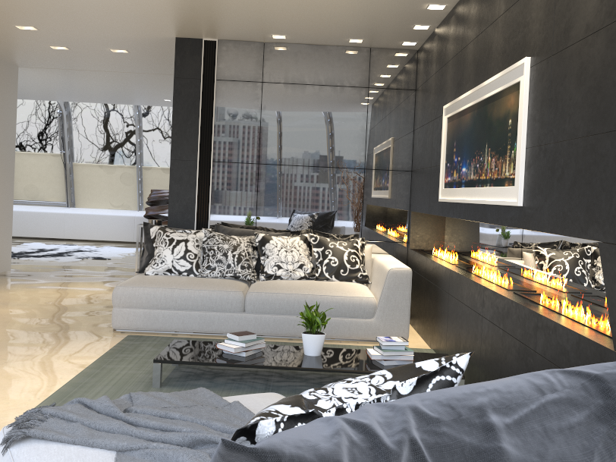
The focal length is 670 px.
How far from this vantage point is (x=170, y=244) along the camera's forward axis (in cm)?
646

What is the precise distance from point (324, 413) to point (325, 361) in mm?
3196

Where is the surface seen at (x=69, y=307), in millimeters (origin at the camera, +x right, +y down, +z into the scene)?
(-2470, 792, 7013)

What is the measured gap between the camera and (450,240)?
22.8 ft

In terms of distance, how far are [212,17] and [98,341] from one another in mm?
3100

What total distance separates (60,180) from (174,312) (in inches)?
407

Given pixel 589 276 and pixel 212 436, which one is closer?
pixel 212 436

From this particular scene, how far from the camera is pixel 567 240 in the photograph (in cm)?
394

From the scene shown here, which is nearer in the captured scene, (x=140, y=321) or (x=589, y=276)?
(x=589, y=276)

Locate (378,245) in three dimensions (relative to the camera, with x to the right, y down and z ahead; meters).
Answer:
(0.77, 0.16, 7.30)

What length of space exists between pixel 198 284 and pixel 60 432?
12.3 ft

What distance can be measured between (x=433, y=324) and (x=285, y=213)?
2199 millimetres

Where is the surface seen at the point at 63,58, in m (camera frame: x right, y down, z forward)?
(-3.17, -2.24, 8.67)

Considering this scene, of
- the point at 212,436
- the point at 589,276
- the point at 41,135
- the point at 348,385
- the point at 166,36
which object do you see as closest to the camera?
the point at 348,385

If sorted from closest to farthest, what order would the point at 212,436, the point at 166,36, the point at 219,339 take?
the point at 212,436
the point at 219,339
the point at 166,36

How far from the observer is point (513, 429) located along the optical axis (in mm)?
1189

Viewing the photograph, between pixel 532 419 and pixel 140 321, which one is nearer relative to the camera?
pixel 532 419

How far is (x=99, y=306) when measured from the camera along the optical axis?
7.18 m

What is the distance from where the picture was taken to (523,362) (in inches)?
139

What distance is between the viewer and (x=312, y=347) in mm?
4605

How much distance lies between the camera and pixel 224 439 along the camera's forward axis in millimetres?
902

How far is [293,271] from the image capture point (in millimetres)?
6487

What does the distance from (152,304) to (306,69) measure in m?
3.02
